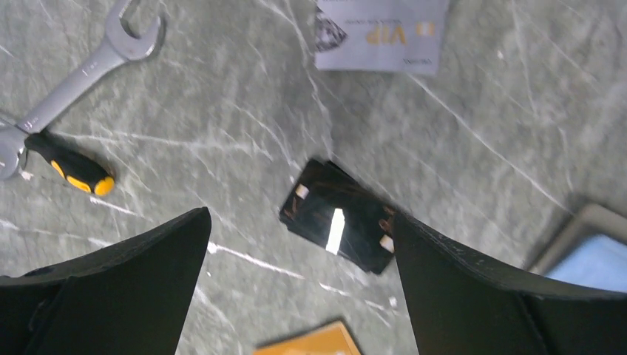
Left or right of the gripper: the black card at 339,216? right
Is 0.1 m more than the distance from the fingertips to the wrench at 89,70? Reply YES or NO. NO
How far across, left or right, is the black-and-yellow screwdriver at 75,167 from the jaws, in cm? left: 19.4
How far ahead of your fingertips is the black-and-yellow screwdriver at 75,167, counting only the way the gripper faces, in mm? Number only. 93
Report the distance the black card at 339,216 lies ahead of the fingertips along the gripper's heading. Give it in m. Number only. 0.056
